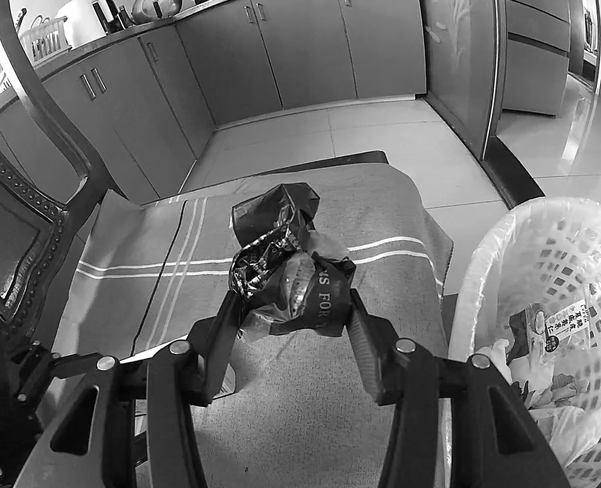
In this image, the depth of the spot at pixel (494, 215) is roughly 700 mm.
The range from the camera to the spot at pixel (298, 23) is 955 mm.
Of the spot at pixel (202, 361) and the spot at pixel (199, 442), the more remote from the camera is the spot at pixel (199, 442).
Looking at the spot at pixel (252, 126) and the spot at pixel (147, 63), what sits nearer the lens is the spot at pixel (147, 63).
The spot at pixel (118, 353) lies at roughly 205 mm from the camera.
